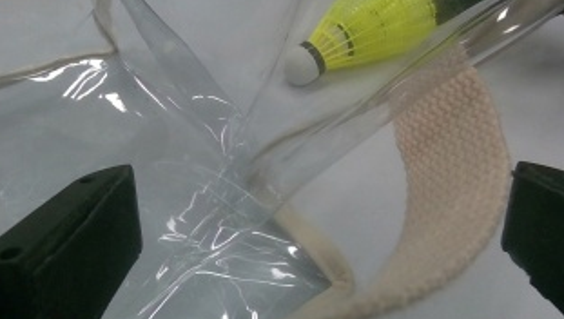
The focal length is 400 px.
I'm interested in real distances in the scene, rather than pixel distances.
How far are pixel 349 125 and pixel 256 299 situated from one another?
129mm

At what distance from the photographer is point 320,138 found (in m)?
0.24

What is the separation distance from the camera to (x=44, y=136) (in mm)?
222

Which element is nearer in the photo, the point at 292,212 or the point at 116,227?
the point at 116,227

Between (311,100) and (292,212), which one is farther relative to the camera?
(311,100)

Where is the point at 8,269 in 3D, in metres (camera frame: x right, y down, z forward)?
(-0.039, 0.016, 0.056)

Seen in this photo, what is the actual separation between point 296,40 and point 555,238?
0.27 m

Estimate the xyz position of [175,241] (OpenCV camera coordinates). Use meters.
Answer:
(-0.049, 0.038, 0.180)

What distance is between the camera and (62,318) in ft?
0.21

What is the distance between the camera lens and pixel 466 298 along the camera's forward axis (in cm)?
17.2

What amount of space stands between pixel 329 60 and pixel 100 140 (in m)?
0.15

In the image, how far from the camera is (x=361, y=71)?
0.29 m

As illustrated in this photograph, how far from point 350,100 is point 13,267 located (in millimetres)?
235

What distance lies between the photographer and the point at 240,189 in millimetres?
205

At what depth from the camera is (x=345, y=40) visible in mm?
266

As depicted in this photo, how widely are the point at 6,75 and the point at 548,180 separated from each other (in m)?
0.30

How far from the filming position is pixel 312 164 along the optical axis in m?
0.22

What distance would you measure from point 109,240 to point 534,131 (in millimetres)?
268

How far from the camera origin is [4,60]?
273mm

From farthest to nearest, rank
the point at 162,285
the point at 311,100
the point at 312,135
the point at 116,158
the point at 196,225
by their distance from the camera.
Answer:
the point at 311,100 > the point at 312,135 > the point at 116,158 > the point at 196,225 > the point at 162,285

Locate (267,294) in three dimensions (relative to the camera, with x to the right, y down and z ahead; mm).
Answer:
(-6, 55, 161)

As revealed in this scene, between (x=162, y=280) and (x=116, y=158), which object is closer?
(x=162, y=280)

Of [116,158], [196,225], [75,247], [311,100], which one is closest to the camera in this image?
[75,247]
